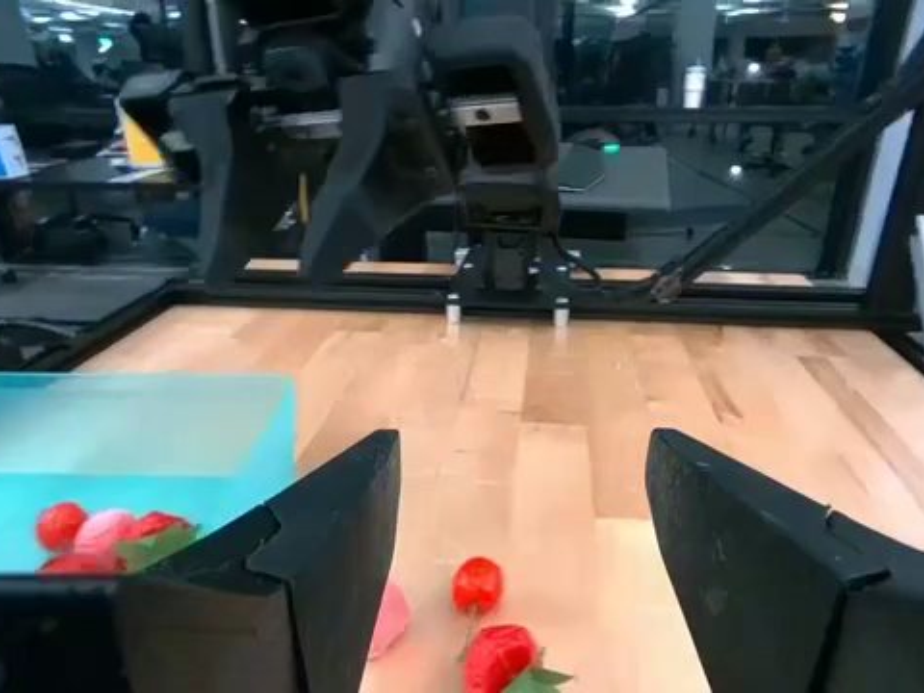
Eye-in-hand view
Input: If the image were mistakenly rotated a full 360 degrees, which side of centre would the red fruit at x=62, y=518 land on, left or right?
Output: left
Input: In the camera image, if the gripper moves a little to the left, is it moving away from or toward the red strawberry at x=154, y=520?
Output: toward
